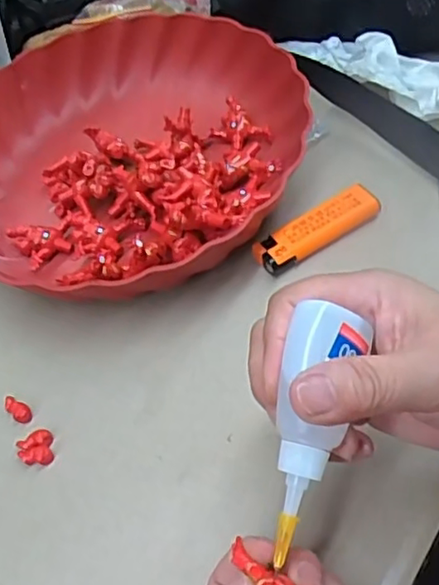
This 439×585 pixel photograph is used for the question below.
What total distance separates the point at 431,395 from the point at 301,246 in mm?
172

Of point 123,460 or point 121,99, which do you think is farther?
point 121,99

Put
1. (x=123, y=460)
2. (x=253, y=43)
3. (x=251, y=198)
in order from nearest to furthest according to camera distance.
(x=123, y=460) → (x=251, y=198) → (x=253, y=43)

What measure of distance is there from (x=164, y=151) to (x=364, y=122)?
0.141 meters

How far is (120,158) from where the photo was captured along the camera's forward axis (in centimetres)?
43.7

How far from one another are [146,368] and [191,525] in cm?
9.5

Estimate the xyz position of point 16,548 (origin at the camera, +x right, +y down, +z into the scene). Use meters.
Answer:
(-0.096, 0.121, 0.292)

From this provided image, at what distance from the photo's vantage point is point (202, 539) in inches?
11.08

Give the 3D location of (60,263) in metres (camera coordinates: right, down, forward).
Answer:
(-0.103, -0.019, 0.404)

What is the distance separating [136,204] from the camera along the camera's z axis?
393mm

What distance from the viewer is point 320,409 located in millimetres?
200

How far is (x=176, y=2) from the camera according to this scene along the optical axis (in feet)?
1.702

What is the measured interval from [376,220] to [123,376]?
180 millimetres

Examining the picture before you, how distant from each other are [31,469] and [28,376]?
0.183ft

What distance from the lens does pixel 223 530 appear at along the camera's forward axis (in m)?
0.282

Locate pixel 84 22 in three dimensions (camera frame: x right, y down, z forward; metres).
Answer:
(-0.107, -0.213, 0.493)

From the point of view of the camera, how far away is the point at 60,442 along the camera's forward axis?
0.325 m

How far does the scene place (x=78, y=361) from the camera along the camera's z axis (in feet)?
1.168

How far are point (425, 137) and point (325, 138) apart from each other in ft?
0.233

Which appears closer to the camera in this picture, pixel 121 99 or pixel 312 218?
pixel 312 218

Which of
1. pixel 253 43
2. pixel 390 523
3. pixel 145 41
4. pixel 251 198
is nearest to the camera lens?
pixel 390 523

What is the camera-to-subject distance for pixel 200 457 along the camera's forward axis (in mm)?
309

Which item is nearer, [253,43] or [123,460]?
[123,460]
